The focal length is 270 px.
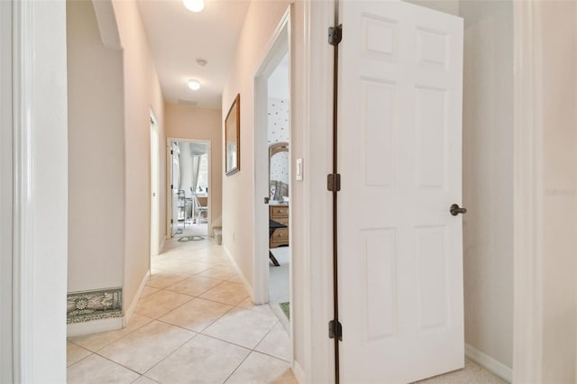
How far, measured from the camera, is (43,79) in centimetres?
61

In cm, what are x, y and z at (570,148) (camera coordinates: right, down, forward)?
(89, -14, 85)

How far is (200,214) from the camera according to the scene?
8.55 meters

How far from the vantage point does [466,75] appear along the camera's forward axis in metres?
1.58

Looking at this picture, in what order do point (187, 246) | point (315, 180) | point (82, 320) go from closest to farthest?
1. point (315, 180)
2. point (82, 320)
3. point (187, 246)

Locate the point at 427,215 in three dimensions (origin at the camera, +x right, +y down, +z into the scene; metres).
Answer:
(0.72, 0.12, 1.38)

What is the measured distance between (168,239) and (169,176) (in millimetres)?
1218

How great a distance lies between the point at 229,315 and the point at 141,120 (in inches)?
78.2

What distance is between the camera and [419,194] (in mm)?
1355

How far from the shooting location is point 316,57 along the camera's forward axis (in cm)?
121

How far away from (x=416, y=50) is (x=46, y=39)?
1461mm

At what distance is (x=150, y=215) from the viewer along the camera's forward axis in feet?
10.3

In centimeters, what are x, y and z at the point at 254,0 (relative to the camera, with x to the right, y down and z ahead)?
(-29, -165, 229)

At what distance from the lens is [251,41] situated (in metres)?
2.42

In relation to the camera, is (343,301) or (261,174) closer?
(343,301)

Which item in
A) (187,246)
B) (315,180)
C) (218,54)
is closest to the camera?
(315,180)

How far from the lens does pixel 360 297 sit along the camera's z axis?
1234 millimetres

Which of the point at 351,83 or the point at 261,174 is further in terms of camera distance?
the point at 261,174

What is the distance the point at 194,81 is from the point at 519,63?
411 cm

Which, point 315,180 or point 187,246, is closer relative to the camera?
point 315,180

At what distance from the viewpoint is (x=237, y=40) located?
9.82 ft

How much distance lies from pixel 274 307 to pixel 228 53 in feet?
9.71

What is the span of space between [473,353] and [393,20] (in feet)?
6.12
